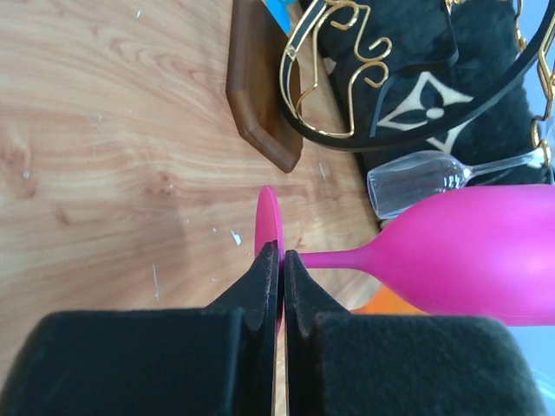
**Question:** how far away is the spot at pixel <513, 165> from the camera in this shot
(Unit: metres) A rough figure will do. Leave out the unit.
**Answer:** 0.57

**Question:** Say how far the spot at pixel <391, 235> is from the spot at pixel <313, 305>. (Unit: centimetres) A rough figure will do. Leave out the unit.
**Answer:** 10

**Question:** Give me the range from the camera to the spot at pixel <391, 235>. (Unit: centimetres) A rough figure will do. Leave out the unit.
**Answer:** 17

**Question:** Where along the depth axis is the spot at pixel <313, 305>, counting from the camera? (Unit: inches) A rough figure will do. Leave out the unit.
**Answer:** 3

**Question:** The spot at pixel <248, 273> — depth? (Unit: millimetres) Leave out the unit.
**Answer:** 109

